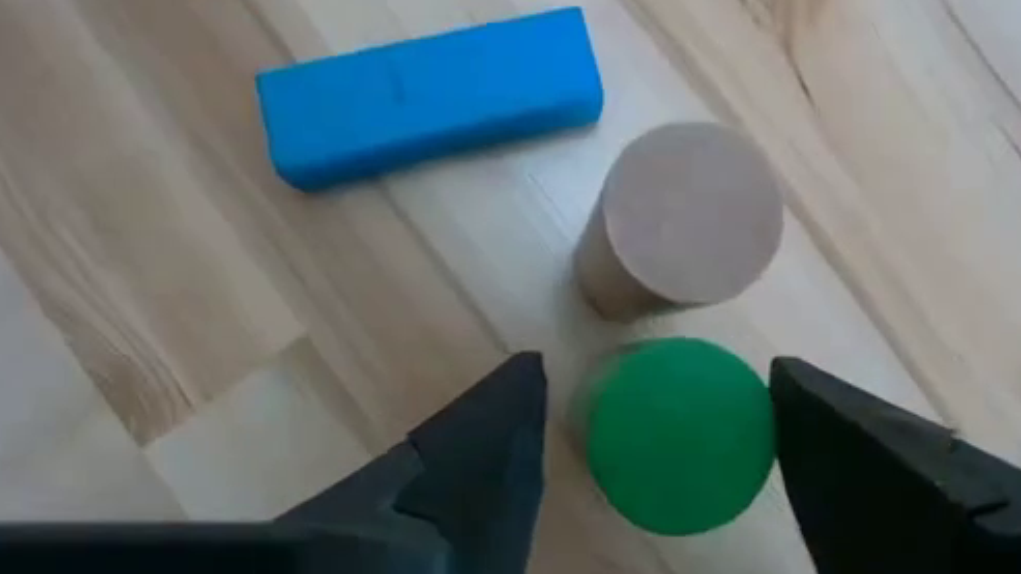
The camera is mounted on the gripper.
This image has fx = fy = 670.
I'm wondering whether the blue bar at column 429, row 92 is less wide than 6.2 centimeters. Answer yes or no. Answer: Yes
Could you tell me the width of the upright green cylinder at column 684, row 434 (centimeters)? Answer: 2.9 centimeters
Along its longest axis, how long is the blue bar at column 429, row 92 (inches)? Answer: 3.0 inches
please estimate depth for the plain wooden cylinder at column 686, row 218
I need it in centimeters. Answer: 11.0 centimeters
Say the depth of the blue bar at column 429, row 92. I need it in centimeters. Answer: 15.4 centimeters
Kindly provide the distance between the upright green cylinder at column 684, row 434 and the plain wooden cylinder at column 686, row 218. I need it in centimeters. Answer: 3.4 centimeters
